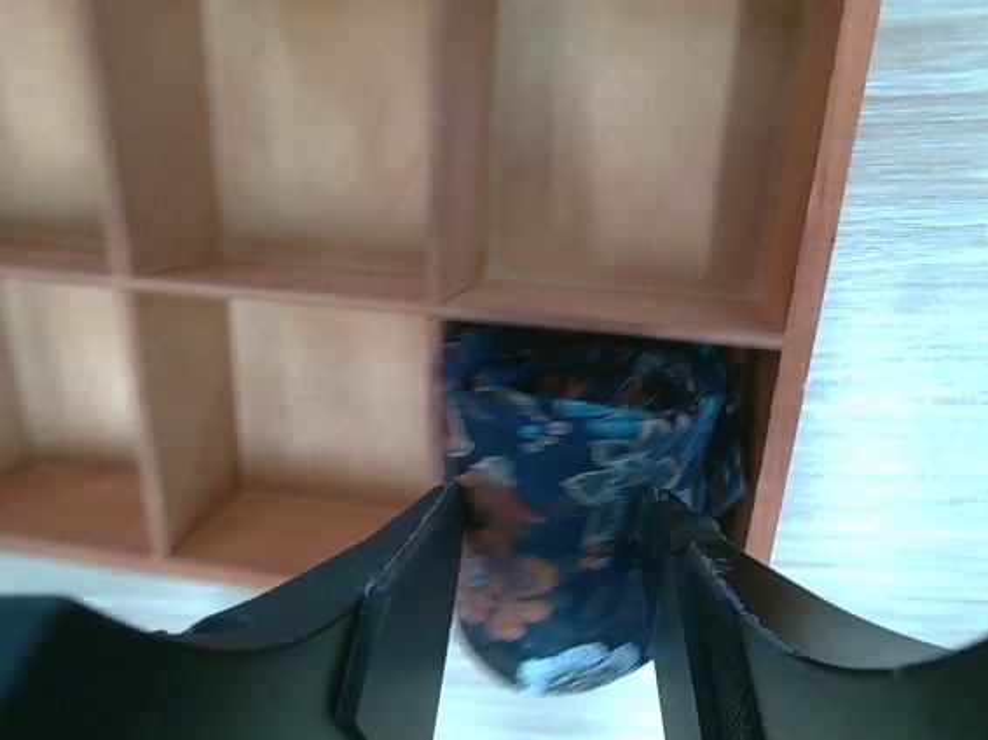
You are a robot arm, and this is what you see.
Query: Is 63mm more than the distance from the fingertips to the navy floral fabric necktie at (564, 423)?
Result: Yep
